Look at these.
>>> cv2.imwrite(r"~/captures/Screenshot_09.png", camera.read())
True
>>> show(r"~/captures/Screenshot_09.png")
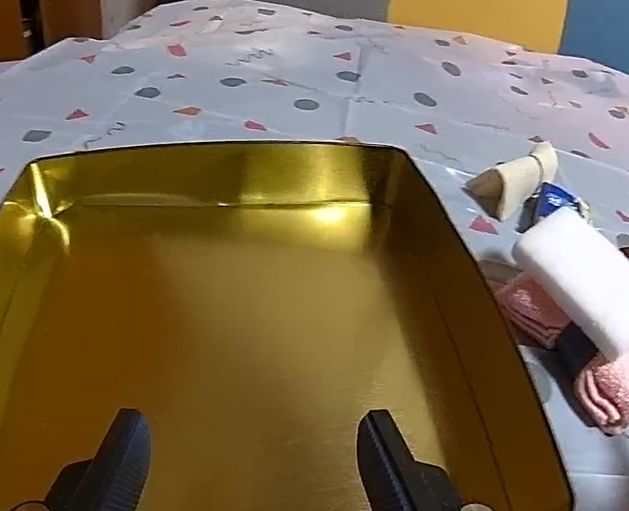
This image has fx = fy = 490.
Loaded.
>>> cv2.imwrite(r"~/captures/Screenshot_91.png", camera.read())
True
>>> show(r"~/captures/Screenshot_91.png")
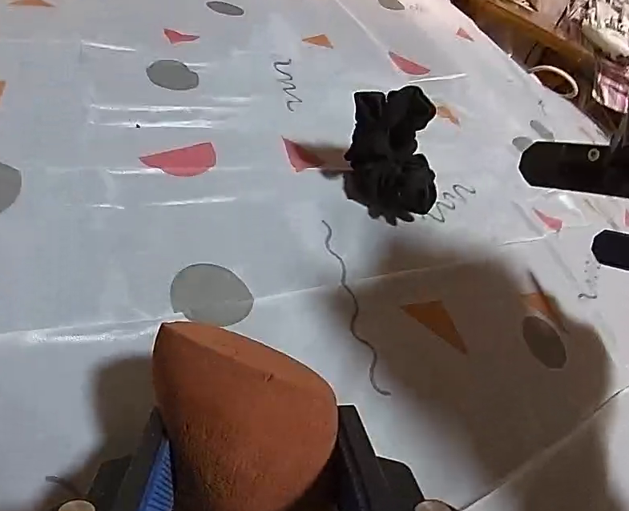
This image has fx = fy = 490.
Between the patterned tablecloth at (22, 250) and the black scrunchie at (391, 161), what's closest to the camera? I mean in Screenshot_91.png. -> patterned tablecloth
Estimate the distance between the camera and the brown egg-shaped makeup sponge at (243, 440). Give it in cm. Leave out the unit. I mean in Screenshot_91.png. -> 9.6
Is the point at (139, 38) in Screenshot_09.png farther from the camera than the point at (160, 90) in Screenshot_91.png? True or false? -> true
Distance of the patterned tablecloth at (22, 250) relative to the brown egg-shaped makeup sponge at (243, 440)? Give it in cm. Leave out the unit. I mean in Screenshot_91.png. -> 10.7
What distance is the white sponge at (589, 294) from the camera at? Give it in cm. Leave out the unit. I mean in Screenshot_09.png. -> 25.5
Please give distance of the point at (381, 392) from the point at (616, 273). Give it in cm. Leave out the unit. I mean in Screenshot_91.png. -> 25.6
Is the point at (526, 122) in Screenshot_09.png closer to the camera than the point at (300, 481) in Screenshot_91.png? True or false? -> false
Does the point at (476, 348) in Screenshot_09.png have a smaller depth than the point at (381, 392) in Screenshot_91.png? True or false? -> false
